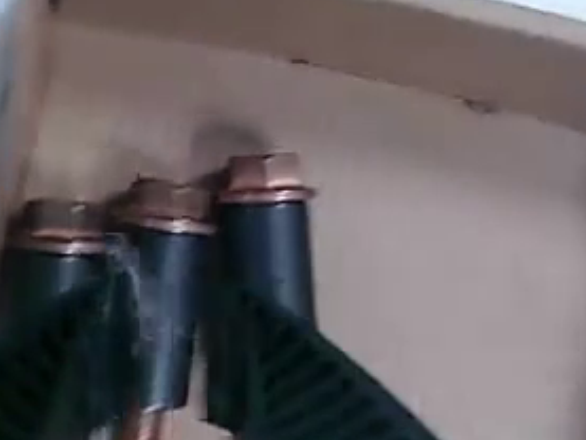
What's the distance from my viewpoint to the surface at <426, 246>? 20.2 centimetres
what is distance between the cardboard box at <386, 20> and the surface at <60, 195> 7.2 centimetres
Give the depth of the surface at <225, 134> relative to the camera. 19.1 centimetres
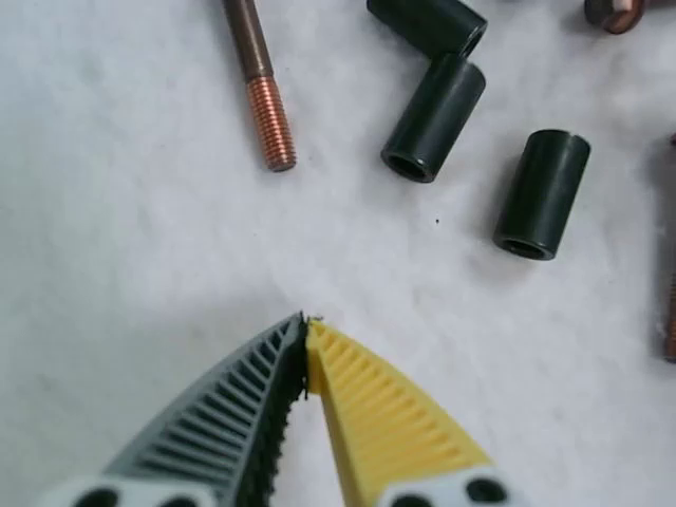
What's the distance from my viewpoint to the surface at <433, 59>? 14.9 centimetres
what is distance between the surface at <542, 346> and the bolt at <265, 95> 11.2 centimetres
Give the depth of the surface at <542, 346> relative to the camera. 14.1 centimetres
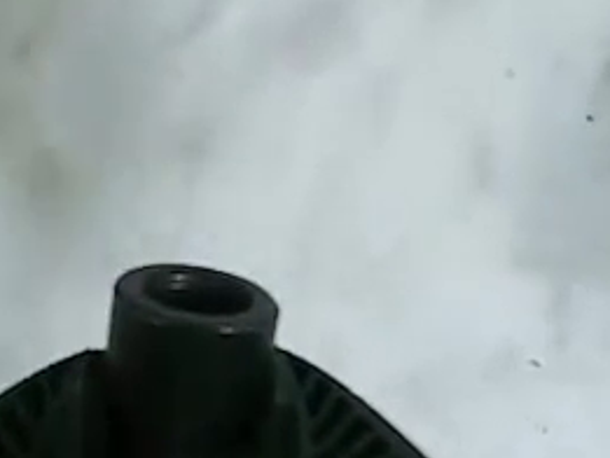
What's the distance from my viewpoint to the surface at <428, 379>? 16.3 centimetres
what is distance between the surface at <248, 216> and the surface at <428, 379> 3.8 centimetres
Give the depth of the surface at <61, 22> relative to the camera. 14.9 centimetres
